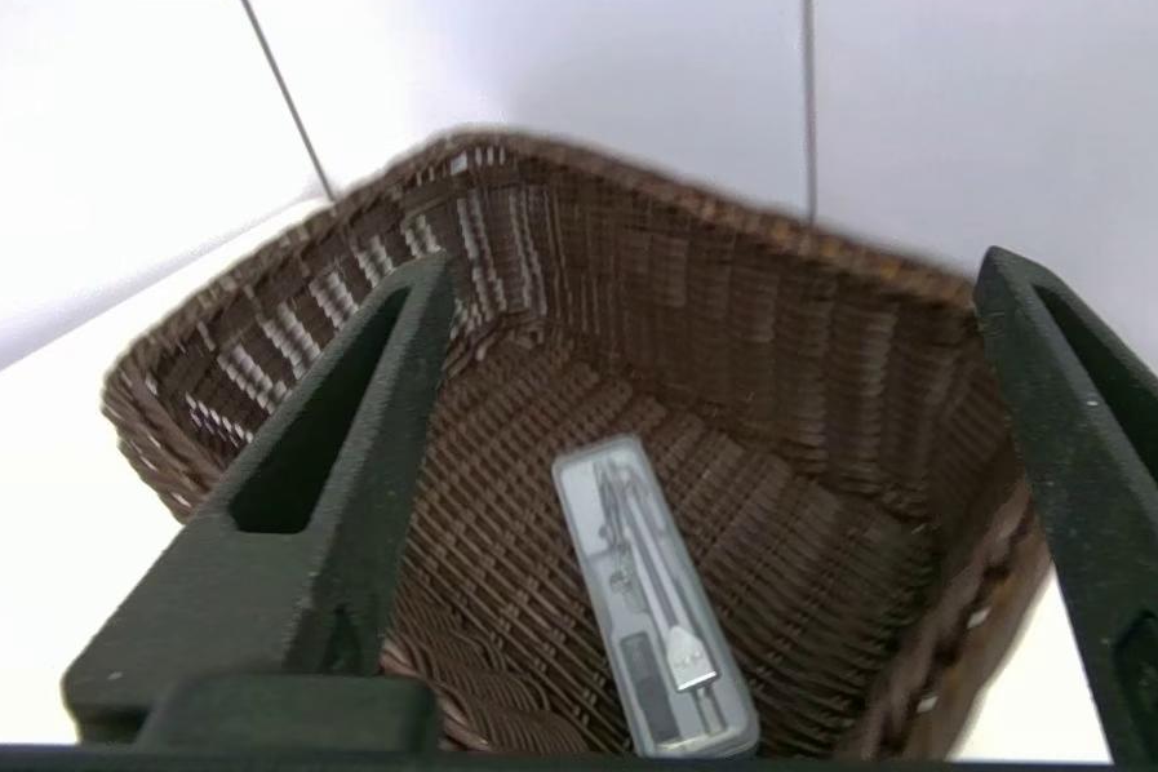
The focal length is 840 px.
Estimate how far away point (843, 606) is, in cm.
29.2
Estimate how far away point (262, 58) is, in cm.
53.1
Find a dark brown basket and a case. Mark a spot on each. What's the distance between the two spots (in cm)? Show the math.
Dark brown basket: pixel (710, 293), depth: about 33.0 cm
Case: pixel (653, 603), depth: about 27.8 cm
Difference in the image plane: about 10.6 cm
Depth difference = 33.0 - 27.8 = 5.2 cm
Total distance = sqrt(difference in the image plane^2 + depth difference^2) = sqrt(10.6^2 + 5.2^2) = 11.8 cm
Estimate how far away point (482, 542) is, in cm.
33.4
